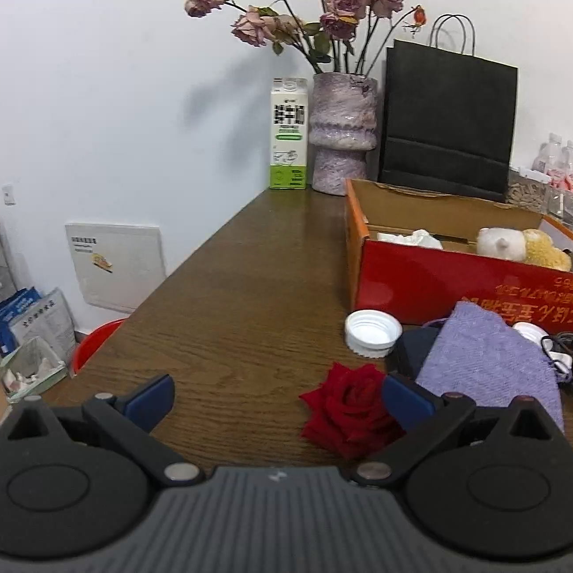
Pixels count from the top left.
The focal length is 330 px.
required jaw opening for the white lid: 39 millimetres.
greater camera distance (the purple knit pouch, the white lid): The white lid.
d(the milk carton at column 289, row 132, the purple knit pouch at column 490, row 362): 558 millimetres.
